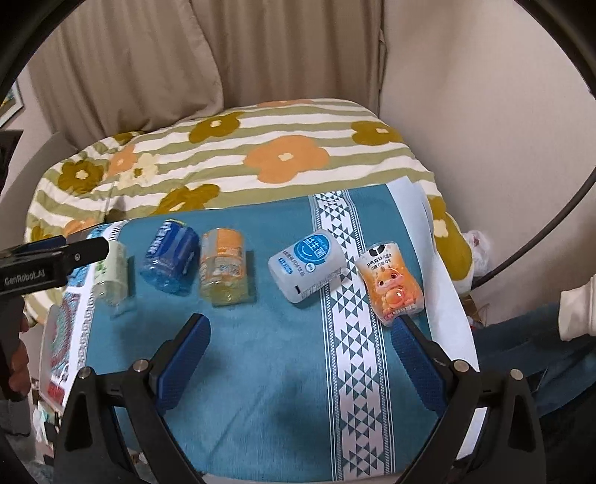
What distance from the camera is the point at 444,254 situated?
432mm

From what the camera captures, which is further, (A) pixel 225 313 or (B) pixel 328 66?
(B) pixel 328 66

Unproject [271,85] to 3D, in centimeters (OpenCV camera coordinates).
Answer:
(-15.3, -97.4, 105.4)

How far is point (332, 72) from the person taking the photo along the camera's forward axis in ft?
3.321

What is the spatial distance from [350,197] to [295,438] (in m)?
0.364

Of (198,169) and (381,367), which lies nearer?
(381,367)

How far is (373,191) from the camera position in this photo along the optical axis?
38.2 centimetres

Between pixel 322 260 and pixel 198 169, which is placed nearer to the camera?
pixel 322 260

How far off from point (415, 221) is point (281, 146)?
0.624 metres

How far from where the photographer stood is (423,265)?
0.261m

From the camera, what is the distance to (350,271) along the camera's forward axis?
296 millimetres

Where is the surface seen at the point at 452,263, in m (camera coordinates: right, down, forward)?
(0.351, 0.022, 0.434)

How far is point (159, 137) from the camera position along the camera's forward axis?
35.74 inches

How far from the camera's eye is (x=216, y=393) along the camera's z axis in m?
0.217

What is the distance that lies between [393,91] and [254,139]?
79.3cm

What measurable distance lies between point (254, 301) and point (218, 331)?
6.0 cm

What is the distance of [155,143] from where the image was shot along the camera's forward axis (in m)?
0.889
